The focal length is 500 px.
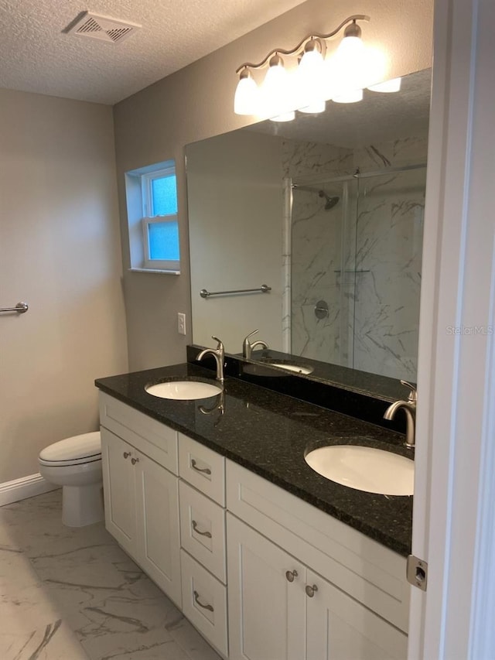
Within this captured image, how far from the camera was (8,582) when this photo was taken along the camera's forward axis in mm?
2227

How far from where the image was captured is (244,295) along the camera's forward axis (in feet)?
7.87

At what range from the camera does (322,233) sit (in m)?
1.92

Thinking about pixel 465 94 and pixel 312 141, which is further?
pixel 312 141

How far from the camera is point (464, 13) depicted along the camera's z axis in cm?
63

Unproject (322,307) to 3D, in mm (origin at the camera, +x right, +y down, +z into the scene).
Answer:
(292, -87, 1955)

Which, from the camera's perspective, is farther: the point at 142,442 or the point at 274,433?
the point at 142,442

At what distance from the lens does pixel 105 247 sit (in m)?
3.09

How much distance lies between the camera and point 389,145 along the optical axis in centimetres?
163

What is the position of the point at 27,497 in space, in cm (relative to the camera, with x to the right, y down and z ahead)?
(-130, 99, 298)

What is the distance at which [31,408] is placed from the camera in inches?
116

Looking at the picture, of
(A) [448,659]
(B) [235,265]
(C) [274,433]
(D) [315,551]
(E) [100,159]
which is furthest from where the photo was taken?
(E) [100,159]

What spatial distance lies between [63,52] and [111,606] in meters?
2.34

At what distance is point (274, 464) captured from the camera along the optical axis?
1412 millimetres

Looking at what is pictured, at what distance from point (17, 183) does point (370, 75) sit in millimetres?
1994

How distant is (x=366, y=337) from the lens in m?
1.77

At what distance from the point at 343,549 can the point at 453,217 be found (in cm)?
85

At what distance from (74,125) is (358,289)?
6.73 ft

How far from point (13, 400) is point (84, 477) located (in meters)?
0.68

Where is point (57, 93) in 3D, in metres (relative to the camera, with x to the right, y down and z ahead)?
(-1.03, -1.29, 2.74)

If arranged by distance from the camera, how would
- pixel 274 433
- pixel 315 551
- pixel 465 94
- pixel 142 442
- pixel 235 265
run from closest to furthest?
pixel 465 94 → pixel 315 551 → pixel 274 433 → pixel 142 442 → pixel 235 265

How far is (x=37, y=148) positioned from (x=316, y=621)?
2.66 m

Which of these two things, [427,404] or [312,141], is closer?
[427,404]
